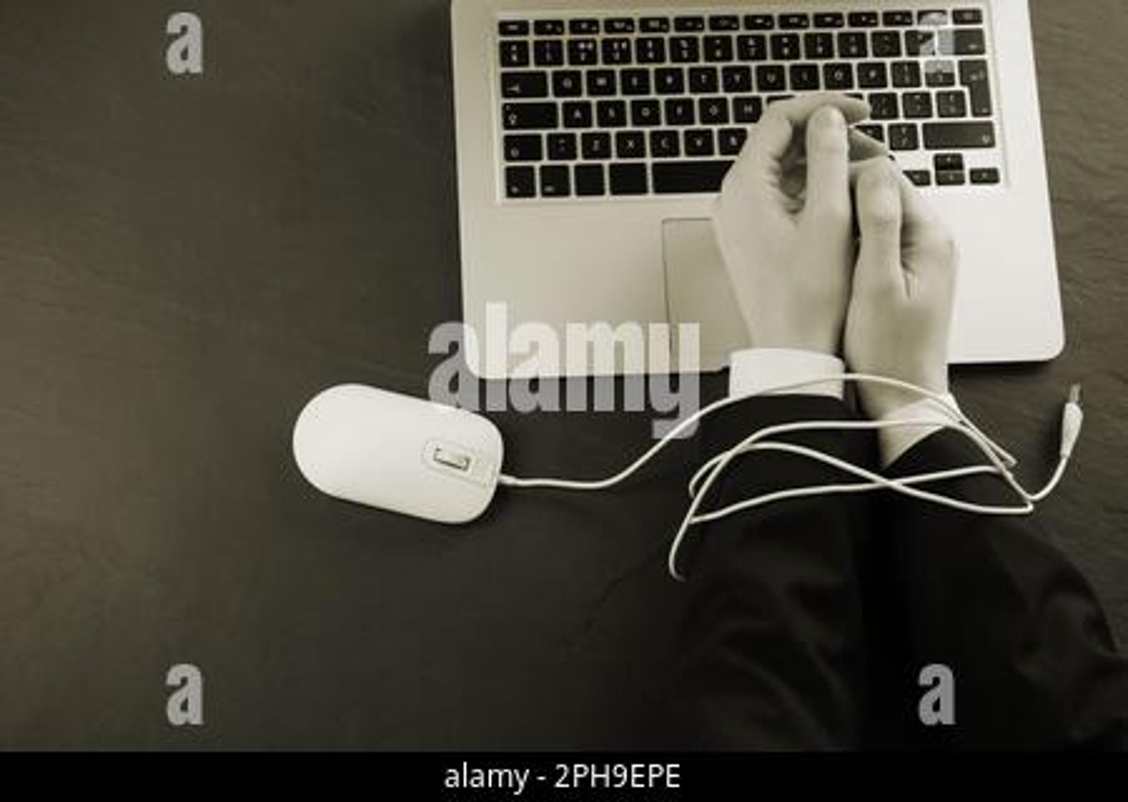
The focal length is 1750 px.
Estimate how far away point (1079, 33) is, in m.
0.995
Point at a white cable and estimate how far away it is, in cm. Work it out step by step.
Pixel: (840, 464)
Opposite edges: (500, 479), (1076, 439)
Size in pixels = √((1076 − 500)² + (479 − 439)²) = 577 px
Physical size ≈ 30.4 cm
Depth = focal length × physical size ÷ size in pixels = 1750 × 30.4 ÷ 577 = 92.2 cm
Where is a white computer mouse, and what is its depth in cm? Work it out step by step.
Pixel: (399, 454)
Opposite edges: (294, 429), (497, 477)
Size in pixels = √((497 − 294)² + (477 − 429)²) = 209 px
Physical size ≈ 11.1 cm
Depth = focal length × physical size ÷ size in pixels = 1750 × 11.1 ÷ 209 = 92.9 cm
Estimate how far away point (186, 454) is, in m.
0.948
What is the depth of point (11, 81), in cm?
97.7
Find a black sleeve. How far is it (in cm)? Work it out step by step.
Pixel: (775, 597)
Opposite edges: (768, 748), (783, 399)
Size in pixels = √((783 − 768)² + (748 − 399)²) = 349 px
Physical size ≈ 17.2 cm
Depth = focal length × physical size ÷ size in pixels = 1750 × 17.2 ÷ 349 = 86.2 cm
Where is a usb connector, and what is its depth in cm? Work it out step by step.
Pixel: (1071, 422)
Opposite edges: (1066, 457), (1076, 384)
Size in pixels = √((1076 − 1066)² + (457 − 384)²) = 74 px
Physical size ≈ 4.0 cm
Depth = focal length × physical size ÷ size in pixels = 1750 × 4.0 ÷ 74 = 94.6 cm
